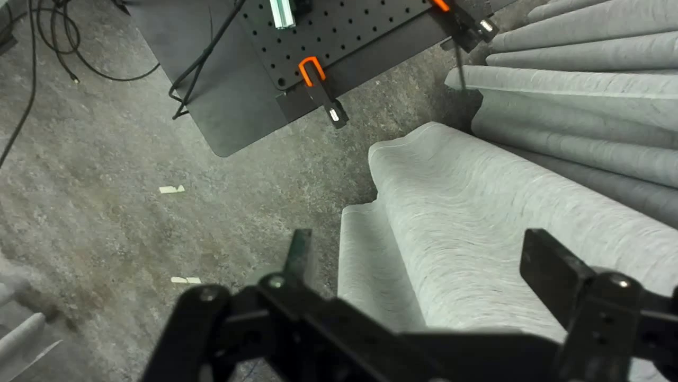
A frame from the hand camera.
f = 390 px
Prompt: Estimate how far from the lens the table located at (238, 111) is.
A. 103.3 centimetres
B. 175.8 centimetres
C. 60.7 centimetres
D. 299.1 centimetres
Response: C. 60.7 centimetres

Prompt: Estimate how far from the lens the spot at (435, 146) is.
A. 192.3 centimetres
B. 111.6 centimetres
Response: B. 111.6 centimetres

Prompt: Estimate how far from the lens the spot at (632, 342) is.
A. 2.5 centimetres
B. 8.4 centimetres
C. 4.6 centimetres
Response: B. 8.4 centimetres

